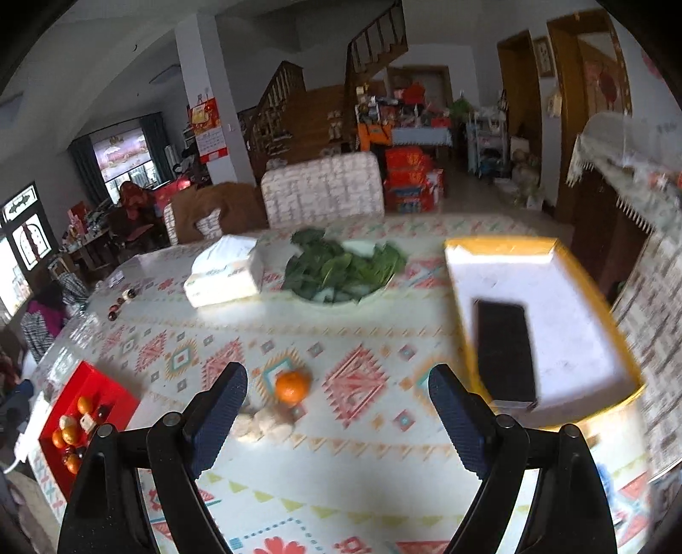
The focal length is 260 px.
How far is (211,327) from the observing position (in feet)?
1.314

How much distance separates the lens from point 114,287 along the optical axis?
0.665 m

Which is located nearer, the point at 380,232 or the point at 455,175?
the point at 380,232

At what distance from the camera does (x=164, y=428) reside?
62 millimetres

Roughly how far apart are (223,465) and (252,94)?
5312 mm

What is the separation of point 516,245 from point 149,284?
0.863 metres

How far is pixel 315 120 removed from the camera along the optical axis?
3.211m

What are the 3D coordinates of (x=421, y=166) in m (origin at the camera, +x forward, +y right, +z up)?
(1.863, 0.683, 1.031)

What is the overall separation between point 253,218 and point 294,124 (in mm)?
3302

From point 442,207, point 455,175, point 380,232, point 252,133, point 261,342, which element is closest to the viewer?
point 261,342

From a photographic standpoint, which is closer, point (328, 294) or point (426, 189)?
point (328, 294)

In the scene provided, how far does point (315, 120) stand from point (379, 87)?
120.1 cm

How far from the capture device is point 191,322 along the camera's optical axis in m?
0.422

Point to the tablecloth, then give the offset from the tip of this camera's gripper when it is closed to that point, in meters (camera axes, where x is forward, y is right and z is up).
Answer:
[362,469], offset (0.070, 0.023, -0.123)

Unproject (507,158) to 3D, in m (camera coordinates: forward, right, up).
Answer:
(2.651, 2.312, 1.843)

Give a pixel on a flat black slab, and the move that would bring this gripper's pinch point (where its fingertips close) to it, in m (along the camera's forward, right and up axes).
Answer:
(505,350), offset (0.116, 0.189, -0.026)

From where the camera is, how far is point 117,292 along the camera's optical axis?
0.623m

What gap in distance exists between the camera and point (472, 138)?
283.5 cm

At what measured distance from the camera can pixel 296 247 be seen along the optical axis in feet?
1.841
